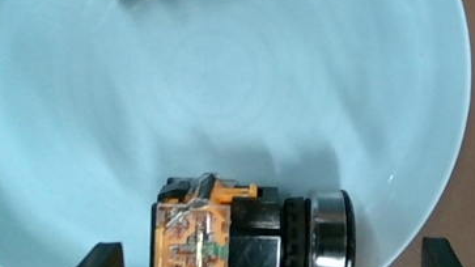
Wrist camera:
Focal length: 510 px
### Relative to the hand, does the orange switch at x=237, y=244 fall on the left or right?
left

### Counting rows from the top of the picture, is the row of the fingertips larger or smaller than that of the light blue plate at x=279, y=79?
larger

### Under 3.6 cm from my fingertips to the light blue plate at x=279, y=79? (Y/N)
N

